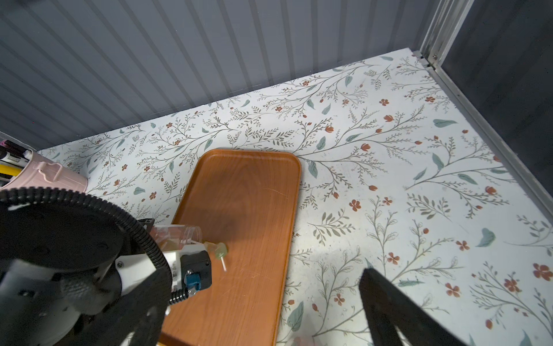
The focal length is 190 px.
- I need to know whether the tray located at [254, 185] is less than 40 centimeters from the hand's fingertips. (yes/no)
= Yes.
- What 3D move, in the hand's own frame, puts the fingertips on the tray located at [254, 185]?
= Left by 2.7 centimeters, down by 9.8 centimeters, forward by 24.8 centimeters.
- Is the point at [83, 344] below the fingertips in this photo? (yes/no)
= Yes.
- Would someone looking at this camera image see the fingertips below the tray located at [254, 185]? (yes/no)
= Yes.
